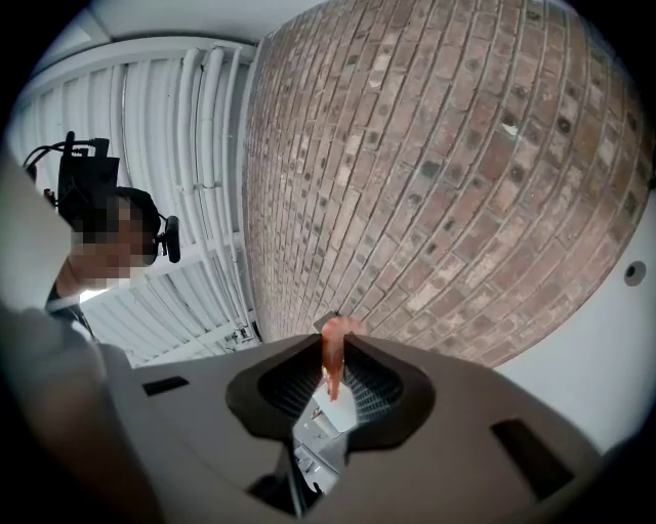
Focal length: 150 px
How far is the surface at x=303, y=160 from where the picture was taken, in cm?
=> about 56.3 centimetres
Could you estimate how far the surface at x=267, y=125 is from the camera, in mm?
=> about 665 millimetres
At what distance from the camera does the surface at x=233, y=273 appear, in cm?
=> about 168.4 centimetres
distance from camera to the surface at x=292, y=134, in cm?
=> about 55.8 centimetres
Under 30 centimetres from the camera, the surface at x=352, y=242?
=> no
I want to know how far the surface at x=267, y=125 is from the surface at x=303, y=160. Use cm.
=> about 43.4 centimetres
